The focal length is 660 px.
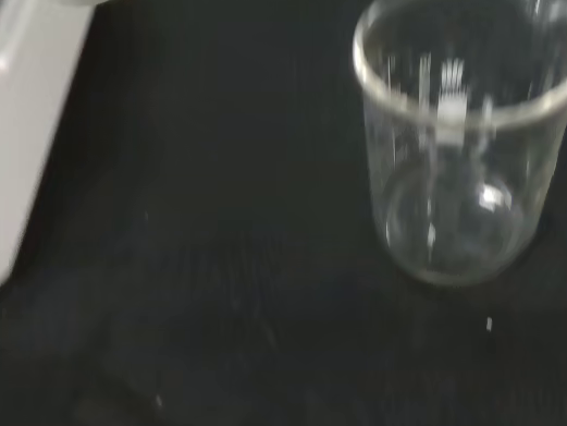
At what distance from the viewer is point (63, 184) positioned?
12.09 inches

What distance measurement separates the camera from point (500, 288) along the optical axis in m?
0.249

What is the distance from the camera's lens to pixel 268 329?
0.251 metres

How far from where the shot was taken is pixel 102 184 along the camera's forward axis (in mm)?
304

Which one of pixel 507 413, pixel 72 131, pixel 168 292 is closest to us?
pixel 507 413

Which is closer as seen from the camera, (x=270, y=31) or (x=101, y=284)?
(x=101, y=284)

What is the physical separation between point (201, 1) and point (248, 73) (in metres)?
0.068

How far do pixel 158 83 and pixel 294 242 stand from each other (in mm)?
122

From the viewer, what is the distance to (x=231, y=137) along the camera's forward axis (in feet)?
1.020

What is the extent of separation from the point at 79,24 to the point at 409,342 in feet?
0.768

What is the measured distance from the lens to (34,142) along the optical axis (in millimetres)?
296

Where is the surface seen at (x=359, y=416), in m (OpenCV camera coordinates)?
(0.026, 0.070, 0.228)

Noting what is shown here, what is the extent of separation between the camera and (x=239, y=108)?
0.321 meters

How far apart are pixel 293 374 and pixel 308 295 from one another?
0.032 m

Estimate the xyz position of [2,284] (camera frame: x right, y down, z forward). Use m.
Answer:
(-0.116, 0.030, 0.279)

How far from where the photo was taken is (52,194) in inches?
11.99

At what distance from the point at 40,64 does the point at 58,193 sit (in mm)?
59

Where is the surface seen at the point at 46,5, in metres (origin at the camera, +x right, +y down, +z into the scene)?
(-0.111, -0.097, 0.316)

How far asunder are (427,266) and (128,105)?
0.170 metres

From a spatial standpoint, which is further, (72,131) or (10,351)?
(72,131)

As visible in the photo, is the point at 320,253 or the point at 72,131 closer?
the point at 320,253

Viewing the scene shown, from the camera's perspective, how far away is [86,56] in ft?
1.171

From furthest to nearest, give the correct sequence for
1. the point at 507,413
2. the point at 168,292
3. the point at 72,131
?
the point at 72,131 > the point at 168,292 > the point at 507,413
